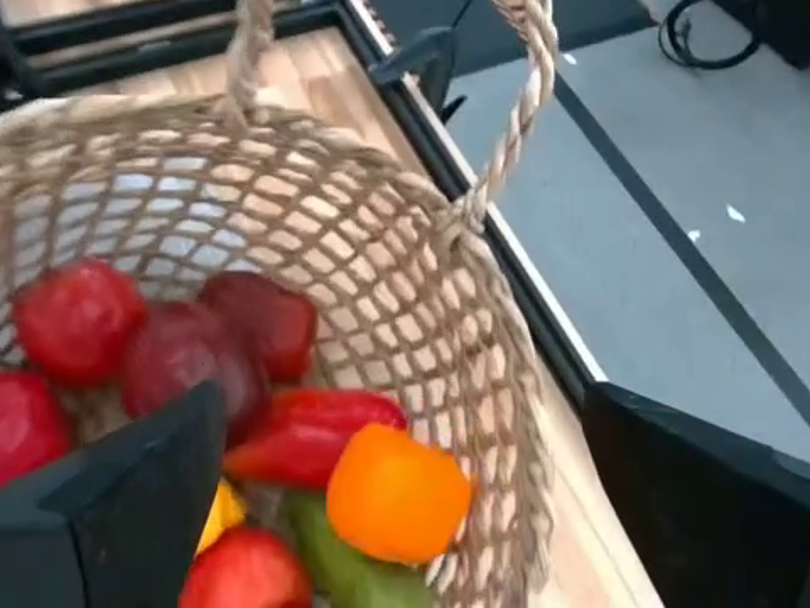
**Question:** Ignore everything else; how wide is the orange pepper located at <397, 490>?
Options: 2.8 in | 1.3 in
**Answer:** 2.8 in

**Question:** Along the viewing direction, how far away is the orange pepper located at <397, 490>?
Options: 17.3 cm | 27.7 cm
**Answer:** 27.7 cm

